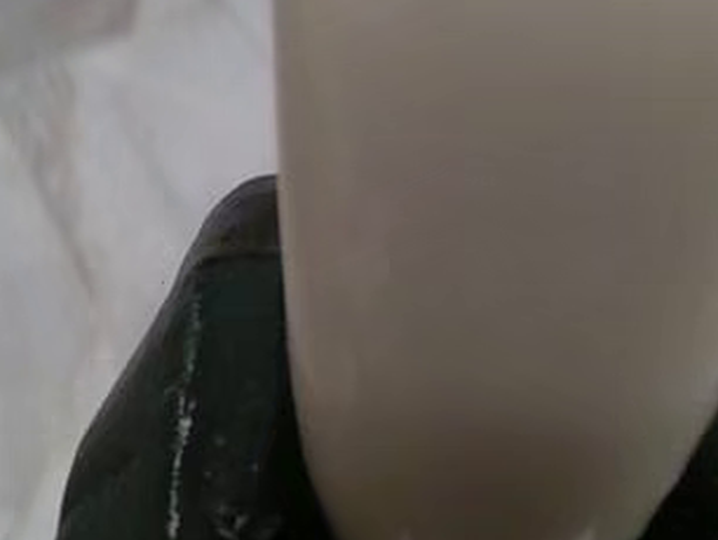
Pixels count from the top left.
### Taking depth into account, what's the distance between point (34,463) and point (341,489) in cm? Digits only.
82.0

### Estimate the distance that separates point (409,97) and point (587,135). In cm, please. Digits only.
1.2

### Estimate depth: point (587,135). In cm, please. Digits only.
6.1

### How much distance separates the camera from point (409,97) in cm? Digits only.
6.3

